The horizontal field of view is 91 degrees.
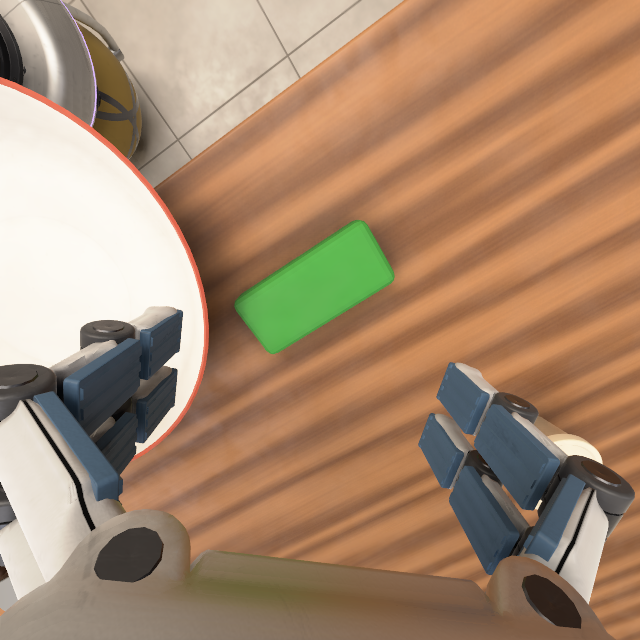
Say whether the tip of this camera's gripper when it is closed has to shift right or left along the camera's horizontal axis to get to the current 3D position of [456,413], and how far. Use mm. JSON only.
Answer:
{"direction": "right", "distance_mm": 61}

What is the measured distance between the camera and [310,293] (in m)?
0.26

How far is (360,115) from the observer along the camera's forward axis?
24.5cm

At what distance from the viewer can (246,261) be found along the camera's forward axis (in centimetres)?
27.6

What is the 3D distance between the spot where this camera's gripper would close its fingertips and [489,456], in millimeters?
75

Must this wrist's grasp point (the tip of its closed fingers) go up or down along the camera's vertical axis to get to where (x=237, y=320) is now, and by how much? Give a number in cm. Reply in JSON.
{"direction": "up", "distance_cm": 2.9}

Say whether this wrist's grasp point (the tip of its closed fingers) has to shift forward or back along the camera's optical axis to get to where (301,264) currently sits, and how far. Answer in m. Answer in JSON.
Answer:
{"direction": "forward", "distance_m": 0.104}

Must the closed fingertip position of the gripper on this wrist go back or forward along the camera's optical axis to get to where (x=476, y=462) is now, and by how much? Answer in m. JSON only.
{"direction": "back", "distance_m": 0.023}

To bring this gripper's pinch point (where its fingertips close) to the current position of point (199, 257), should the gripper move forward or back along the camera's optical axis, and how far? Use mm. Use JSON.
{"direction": "forward", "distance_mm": 128}

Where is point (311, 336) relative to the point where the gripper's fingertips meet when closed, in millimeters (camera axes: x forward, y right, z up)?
(155, -4, 13)

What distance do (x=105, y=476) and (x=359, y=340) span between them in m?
0.26

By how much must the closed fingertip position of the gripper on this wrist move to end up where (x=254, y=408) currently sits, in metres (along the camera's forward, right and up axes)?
(0.177, -0.064, -0.062)

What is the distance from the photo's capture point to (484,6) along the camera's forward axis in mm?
226

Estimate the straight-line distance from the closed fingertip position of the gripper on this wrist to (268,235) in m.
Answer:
0.17

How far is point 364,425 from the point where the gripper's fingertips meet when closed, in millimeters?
213

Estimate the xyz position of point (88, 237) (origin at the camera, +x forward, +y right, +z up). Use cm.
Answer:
(25.9, -19.2, 6.8)

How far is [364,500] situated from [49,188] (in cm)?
42.6

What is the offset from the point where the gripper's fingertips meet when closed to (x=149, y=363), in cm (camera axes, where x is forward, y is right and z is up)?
(-3.6, -5.6, 1.4)

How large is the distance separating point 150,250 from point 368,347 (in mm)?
210

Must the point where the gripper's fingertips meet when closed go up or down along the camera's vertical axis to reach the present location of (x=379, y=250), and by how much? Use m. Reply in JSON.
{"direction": "up", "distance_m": 0.085}
